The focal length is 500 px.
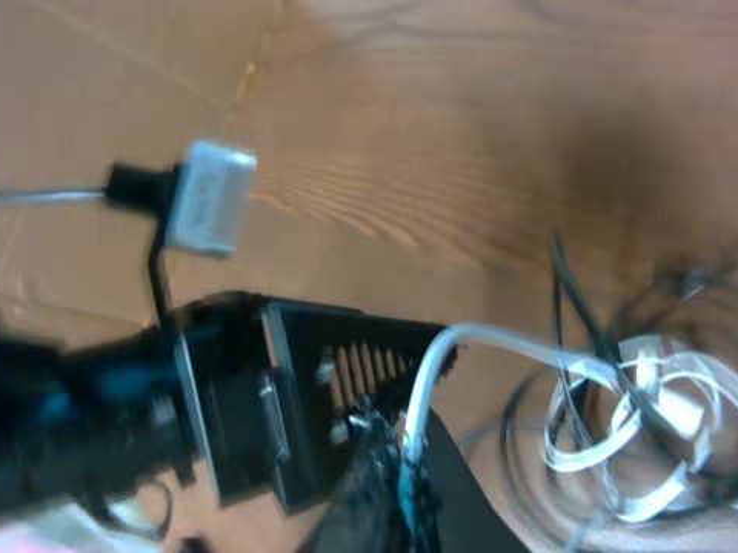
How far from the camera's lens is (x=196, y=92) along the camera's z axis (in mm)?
793

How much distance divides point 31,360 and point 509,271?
30.1 centimetres

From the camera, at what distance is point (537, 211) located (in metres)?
0.372

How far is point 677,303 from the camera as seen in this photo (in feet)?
0.944

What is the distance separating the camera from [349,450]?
173mm

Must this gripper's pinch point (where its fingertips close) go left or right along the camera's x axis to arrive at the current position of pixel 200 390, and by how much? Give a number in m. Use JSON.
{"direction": "left", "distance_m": 0.059}

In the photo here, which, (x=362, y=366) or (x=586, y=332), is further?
(x=586, y=332)

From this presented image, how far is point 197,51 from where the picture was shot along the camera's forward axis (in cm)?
77.8

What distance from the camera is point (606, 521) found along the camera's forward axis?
285mm

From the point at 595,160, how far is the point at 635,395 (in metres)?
0.166

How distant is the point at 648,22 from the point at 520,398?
0.287 meters

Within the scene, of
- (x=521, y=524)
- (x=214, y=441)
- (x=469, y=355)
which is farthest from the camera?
(x=469, y=355)

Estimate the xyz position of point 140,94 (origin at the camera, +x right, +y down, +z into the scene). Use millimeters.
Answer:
(-337, -270, 750)

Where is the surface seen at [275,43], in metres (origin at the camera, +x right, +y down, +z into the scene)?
(-0.145, -0.366, 0.787)

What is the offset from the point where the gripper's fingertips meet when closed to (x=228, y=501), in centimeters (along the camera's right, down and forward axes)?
(-5.1, 4.0, 7.2)

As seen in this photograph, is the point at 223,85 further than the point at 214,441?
Yes

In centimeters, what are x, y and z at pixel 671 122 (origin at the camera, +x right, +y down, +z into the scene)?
(20.0, -10.2, 31.7)

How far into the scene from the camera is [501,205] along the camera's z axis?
39.7 cm

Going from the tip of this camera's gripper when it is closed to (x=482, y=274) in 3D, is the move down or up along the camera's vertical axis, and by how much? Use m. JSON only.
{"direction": "up", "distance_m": 0.036}

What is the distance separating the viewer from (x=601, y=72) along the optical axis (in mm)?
364

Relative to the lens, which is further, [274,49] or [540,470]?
[274,49]

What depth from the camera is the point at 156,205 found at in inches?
7.40

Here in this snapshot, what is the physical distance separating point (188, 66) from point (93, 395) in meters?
0.723

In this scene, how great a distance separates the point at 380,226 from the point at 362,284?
0.199 feet

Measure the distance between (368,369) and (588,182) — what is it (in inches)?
9.94

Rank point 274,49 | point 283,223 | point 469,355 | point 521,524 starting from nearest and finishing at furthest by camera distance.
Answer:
1. point 521,524
2. point 469,355
3. point 283,223
4. point 274,49

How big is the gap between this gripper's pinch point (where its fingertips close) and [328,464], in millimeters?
76
